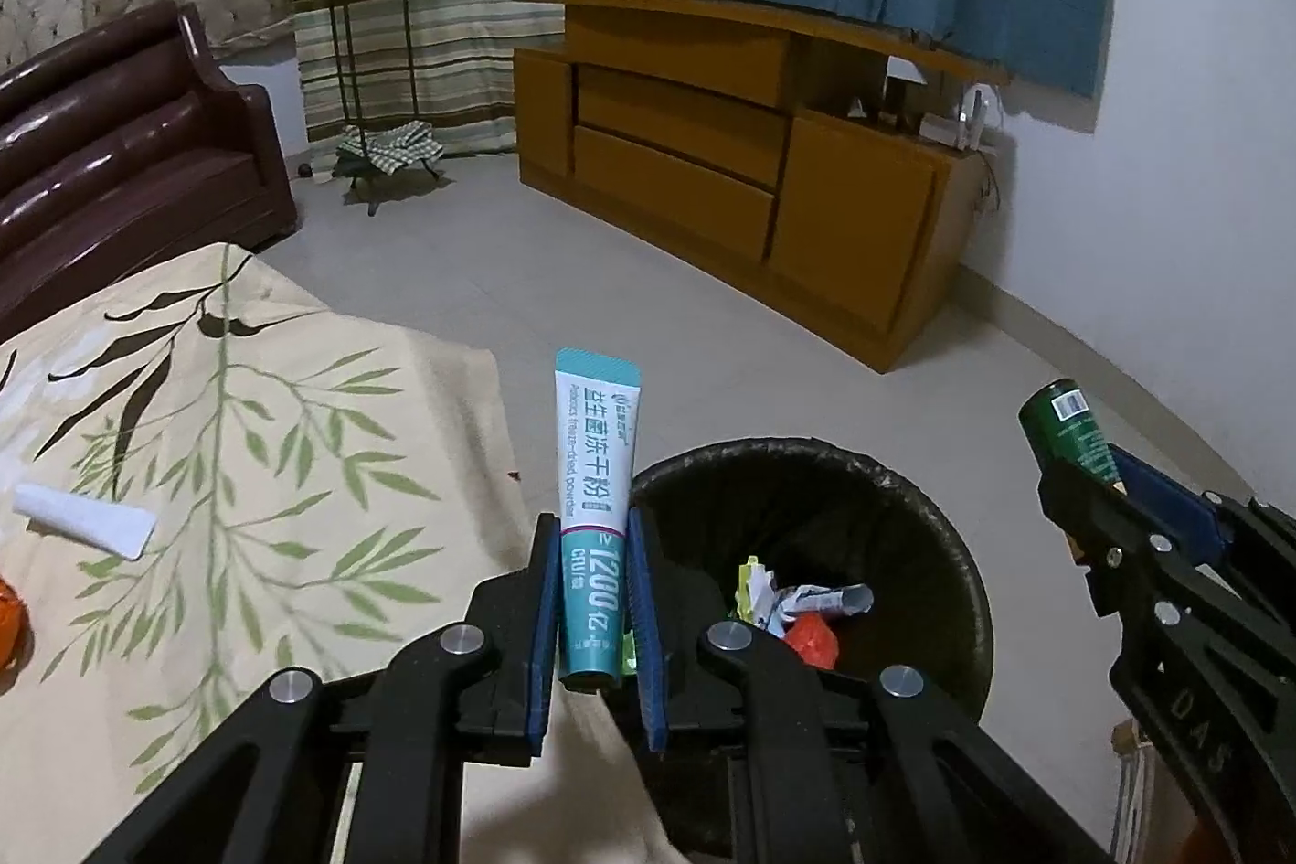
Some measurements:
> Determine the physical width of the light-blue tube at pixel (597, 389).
0.5 in
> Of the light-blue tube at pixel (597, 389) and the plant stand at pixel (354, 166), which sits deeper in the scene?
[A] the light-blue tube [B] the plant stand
B
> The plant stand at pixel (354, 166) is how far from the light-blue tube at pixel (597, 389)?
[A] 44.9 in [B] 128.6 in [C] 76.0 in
C
